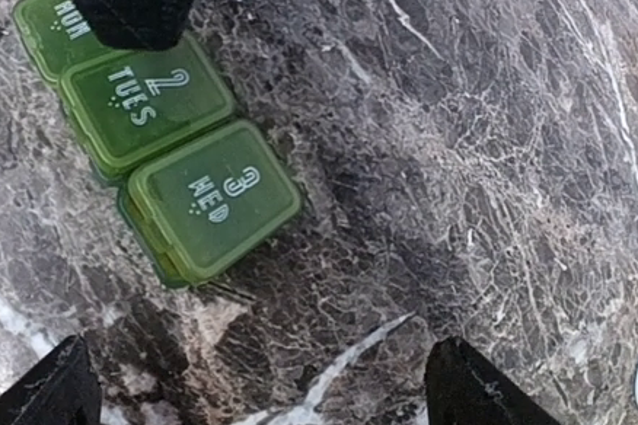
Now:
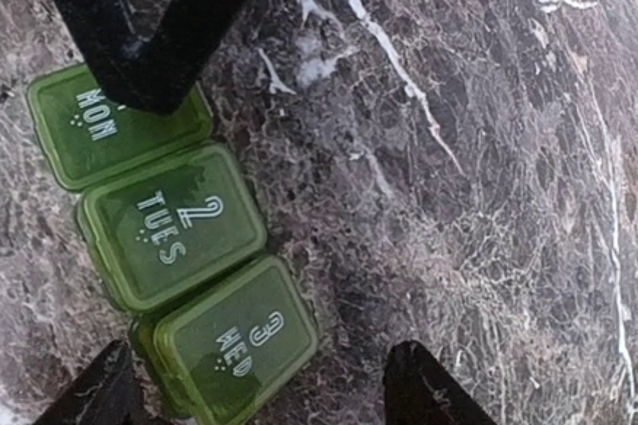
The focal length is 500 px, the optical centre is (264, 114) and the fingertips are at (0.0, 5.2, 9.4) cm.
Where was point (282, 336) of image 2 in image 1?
[259, 190]
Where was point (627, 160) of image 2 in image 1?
[621, 43]
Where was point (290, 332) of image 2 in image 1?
[268, 187]
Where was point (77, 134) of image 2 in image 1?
[57, 36]
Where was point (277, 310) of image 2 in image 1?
[252, 166]
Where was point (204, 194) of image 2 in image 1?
[170, 67]
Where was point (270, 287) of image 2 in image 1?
[242, 145]
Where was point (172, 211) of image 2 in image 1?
[140, 81]
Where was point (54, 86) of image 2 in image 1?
[35, 3]
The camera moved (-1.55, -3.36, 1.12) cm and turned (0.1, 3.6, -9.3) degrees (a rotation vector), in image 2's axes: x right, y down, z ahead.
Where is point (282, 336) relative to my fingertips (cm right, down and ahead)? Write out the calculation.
Match in image 1: (259, 190)
Lens distortion: too large to triangulate
Depth ≈ 10.7 cm
Right of the camera ≈ 0.4 cm
Down from the camera ≈ 5.1 cm
Offset = (right, down, depth) - fingertips = (0.4, 5.1, 10.7) - (0.0, 5.2, 9.4) = (0.4, -0.1, 1.3) cm
Would closing now pinch that exact spot? maybe
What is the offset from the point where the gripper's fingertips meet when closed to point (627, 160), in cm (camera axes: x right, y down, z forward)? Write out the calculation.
Match in image 1: (621, 43)
Lens distortion: too large to triangulate
Depth ≈ 22.9 cm
Right of the camera ≈ 20.4 cm
Down from the camera ≈ 2.6 cm
Offset = (right, down, depth) - fingertips = (20.4, 2.6, 22.9) - (0.0, 5.2, 9.4) = (20.4, -2.6, 13.5) cm
Would closing now pinch that exact spot? no
